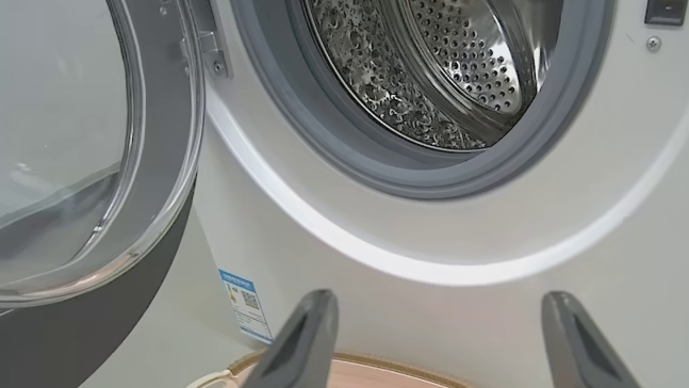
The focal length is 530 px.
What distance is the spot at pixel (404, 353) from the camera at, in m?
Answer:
Depth: 0.528 m.
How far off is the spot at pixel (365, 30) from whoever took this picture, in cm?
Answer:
Maybe 72.3 cm.
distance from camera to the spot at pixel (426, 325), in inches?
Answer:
That's 19.2 in.
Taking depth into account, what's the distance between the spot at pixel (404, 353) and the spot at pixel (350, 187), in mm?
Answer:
They're about 181 mm apart.
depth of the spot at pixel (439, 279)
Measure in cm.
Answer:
Looks like 45.3 cm.
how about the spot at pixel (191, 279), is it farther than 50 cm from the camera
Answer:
yep
